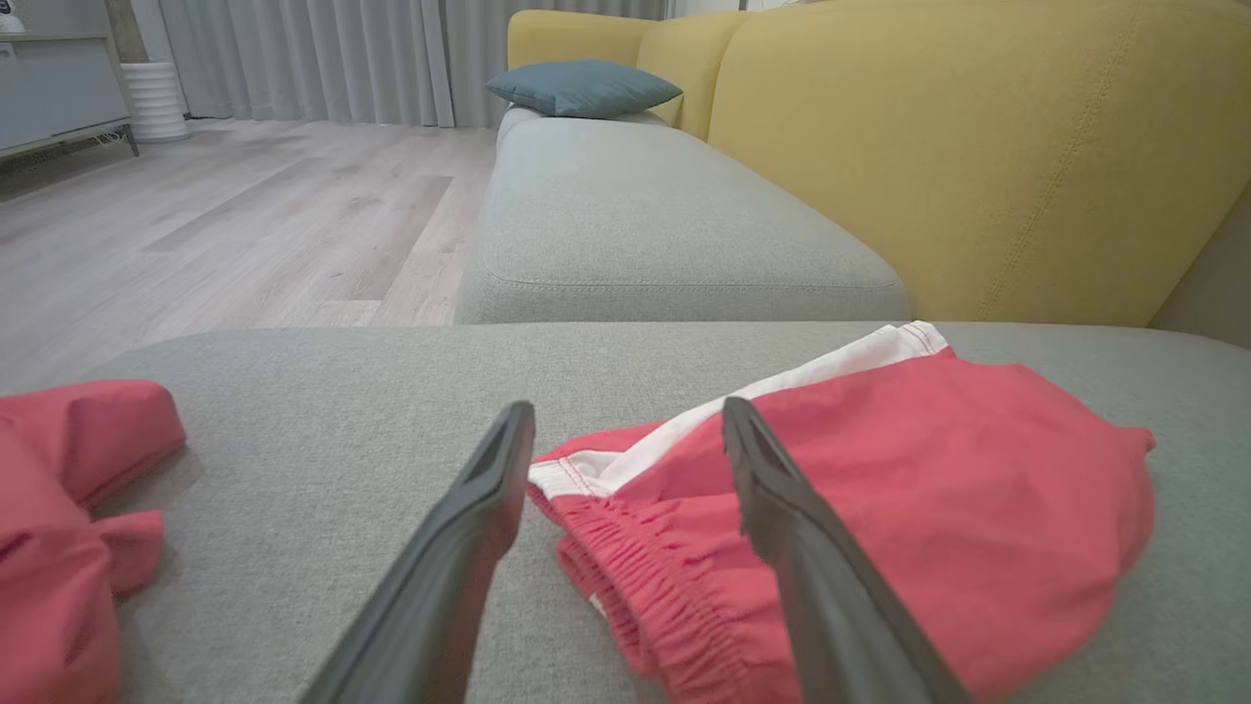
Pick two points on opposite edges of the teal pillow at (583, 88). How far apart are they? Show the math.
True span ≈ 63.3 cm
Edges: (488, 88), (678, 88)
Span in the image = 678 - 488 = 190 px
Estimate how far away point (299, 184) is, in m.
1.858
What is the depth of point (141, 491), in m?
0.198
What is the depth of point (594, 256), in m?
0.530
